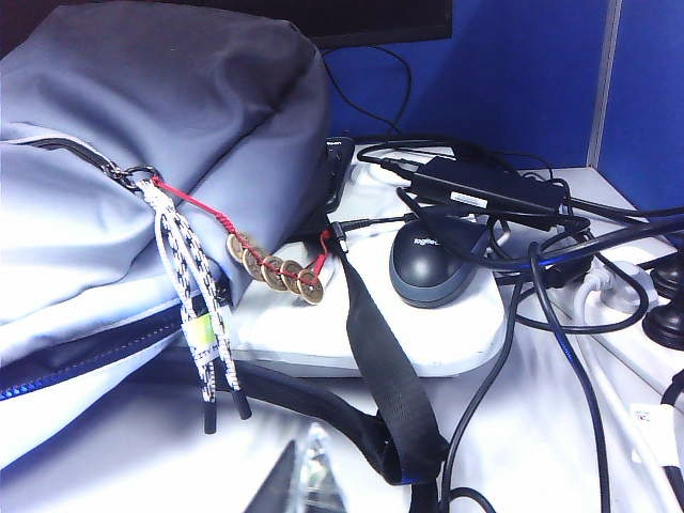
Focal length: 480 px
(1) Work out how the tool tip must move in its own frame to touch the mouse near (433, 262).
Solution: 60 mm to the right, 86 mm down, 204 mm forward
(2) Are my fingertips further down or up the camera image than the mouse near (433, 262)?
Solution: Down
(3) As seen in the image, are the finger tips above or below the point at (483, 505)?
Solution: Above
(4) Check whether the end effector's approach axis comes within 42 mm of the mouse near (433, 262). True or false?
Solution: False
